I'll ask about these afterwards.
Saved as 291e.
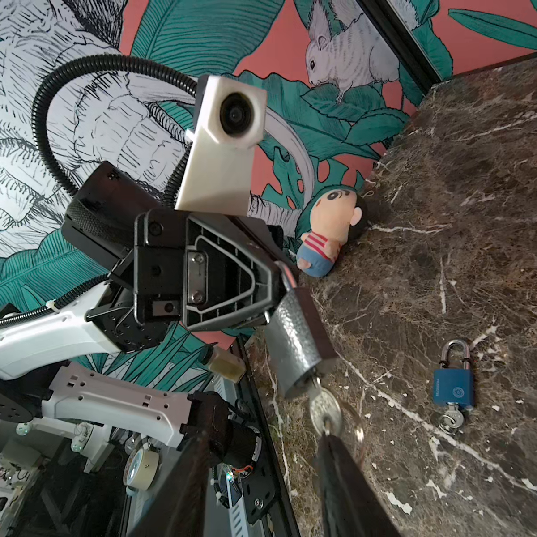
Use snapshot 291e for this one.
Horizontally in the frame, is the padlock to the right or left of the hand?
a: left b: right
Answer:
b
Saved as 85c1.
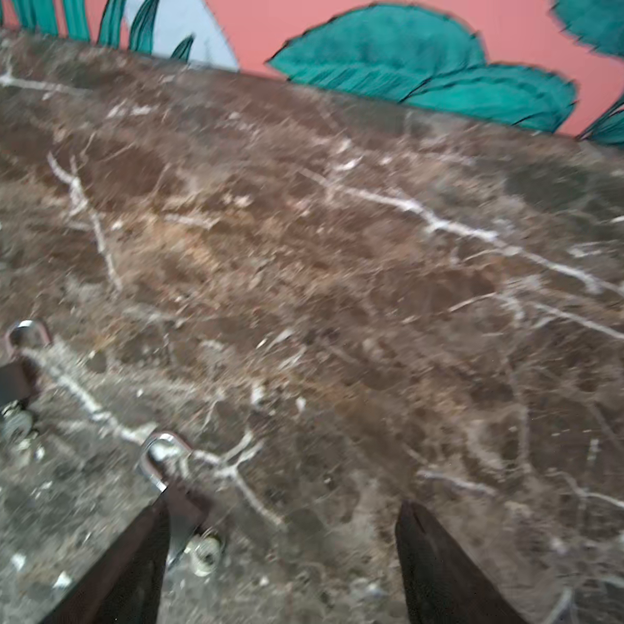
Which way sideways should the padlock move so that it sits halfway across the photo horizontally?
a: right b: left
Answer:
a
